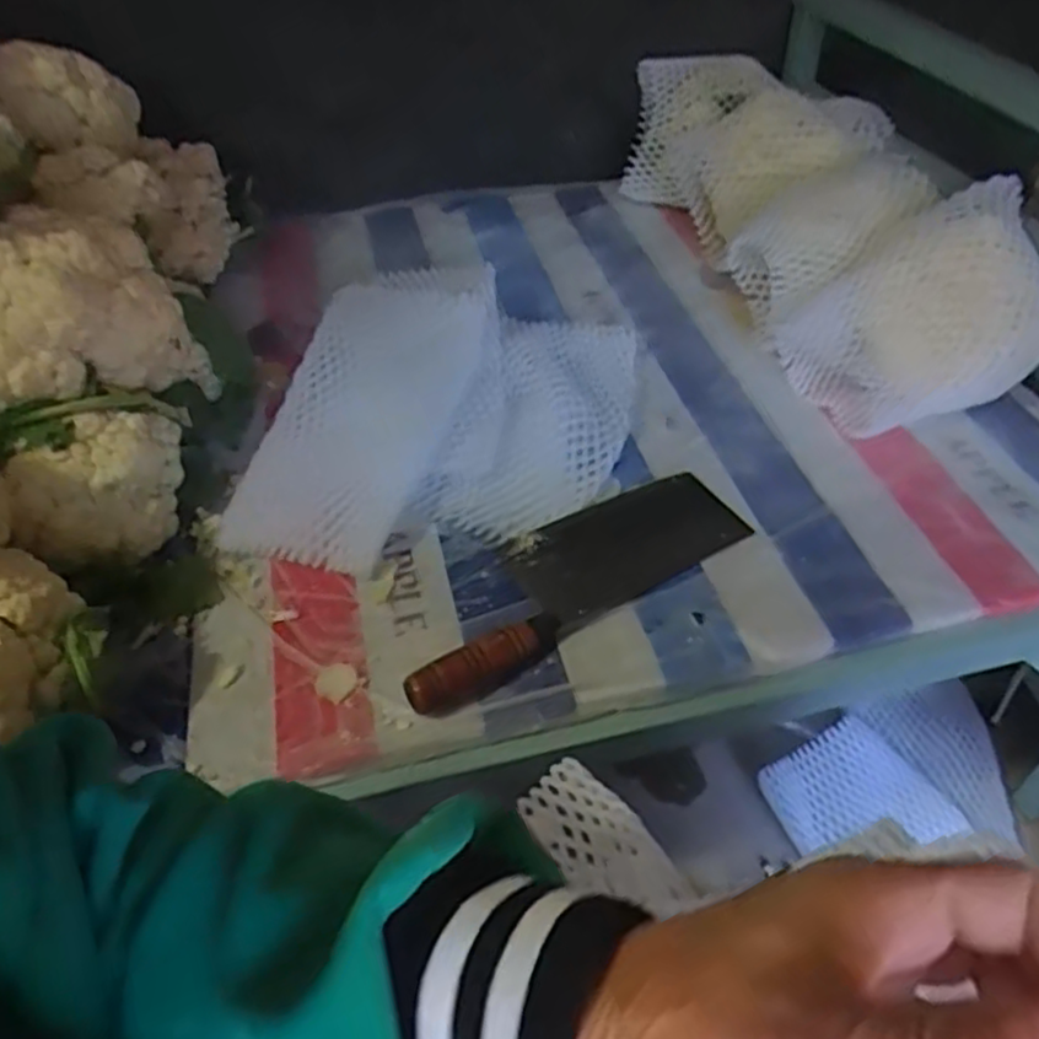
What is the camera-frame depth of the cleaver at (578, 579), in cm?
58.9
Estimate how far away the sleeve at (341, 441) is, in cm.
71.7
